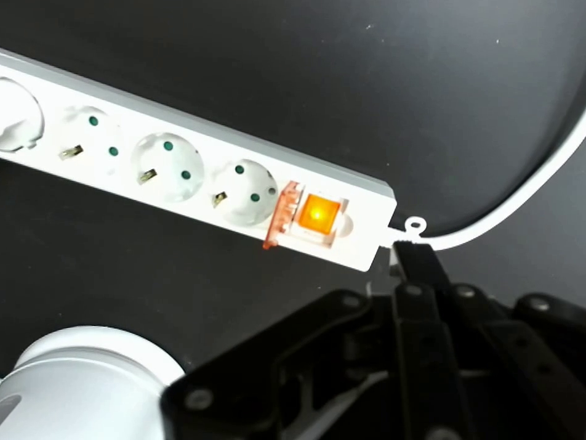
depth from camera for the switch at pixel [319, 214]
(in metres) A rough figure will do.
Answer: 0.26 m.
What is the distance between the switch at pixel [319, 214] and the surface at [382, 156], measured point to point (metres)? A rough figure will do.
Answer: 0.06 m.
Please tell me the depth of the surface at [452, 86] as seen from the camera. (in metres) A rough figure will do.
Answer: 0.26 m.
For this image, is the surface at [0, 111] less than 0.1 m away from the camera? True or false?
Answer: False.
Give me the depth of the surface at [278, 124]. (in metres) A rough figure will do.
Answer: 0.28 m.
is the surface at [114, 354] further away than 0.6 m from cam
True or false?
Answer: False.
